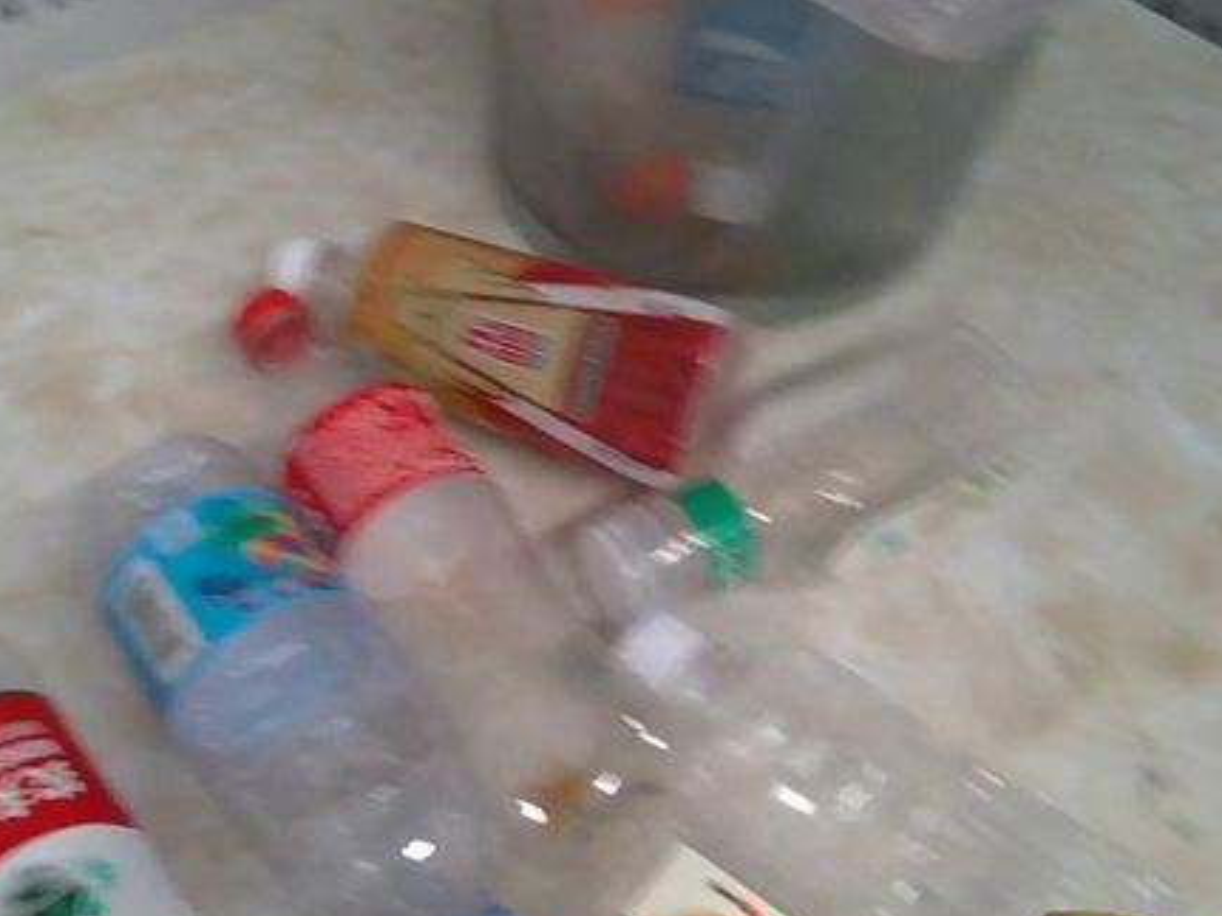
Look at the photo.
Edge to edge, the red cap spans 30 mm.
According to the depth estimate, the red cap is 423 mm from the camera.
